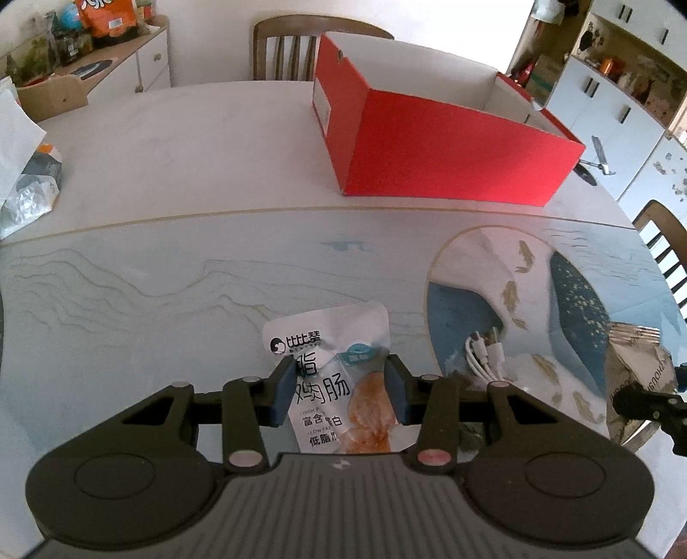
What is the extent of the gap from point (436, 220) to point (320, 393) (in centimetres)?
21.4

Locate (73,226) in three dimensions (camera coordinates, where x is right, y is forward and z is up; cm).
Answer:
(-25.2, 22.2, 5.7)

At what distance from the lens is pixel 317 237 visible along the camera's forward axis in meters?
0.257

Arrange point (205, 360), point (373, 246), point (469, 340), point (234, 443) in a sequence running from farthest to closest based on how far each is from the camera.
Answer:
point (373, 246) → point (469, 340) → point (205, 360) → point (234, 443)

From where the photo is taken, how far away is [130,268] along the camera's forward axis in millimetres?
212

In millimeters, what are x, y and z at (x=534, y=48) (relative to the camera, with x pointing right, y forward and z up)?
(1732, 1867, 2121)

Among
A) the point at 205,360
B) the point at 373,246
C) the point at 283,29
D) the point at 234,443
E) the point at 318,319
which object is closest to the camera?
the point at 234,443

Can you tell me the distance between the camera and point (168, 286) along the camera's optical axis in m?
0.210

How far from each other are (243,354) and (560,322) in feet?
0.905

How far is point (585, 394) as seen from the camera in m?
0.213

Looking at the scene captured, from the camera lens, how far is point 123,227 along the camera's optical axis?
0.231m

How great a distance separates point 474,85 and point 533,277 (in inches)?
12.69

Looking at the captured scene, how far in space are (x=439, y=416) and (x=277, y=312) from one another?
0.155m

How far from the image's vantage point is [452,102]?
41.8cm

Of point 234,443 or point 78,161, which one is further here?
point 78,161

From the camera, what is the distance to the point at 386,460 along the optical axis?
0.197 feet

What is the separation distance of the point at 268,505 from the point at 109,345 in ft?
0.635

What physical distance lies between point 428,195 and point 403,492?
0.297m

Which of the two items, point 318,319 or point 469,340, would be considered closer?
point 318,319

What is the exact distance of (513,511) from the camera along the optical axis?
0.134 feet

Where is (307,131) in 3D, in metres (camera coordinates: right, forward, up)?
(-0.039, 0.348, 0.183)

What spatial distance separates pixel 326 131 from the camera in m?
0.330

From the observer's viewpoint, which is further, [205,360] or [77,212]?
[77,212]
